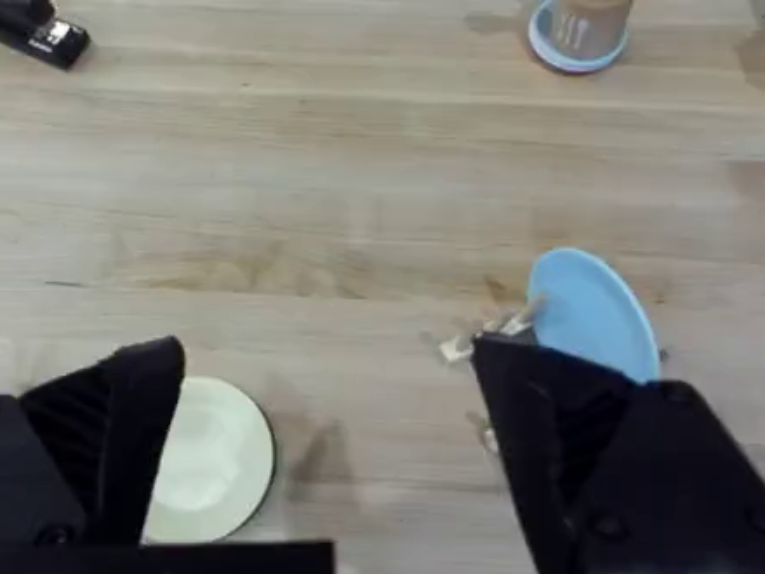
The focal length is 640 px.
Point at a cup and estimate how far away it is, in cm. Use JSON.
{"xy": [588, 25], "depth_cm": 50.3}
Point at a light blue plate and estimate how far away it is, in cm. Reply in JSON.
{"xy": [592, 324], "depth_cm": 39.8}
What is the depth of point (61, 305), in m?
0.49
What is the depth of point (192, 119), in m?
0.54
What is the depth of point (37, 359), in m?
0.48
